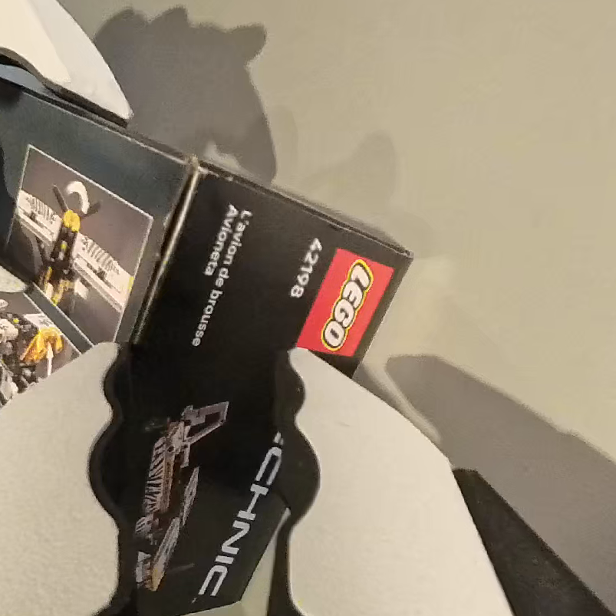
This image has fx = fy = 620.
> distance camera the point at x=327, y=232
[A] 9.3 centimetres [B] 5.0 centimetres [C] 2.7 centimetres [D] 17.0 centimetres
[D]
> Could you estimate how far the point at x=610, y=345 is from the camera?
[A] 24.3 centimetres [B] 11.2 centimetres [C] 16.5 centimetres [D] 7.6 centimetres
[C]
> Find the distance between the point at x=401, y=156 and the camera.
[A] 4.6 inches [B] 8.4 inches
[B]
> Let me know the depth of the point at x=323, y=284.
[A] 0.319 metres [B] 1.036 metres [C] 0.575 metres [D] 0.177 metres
[D]
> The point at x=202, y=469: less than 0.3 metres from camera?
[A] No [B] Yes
[B]
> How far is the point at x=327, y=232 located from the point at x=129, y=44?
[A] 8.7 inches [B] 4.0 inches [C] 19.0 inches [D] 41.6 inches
[A]
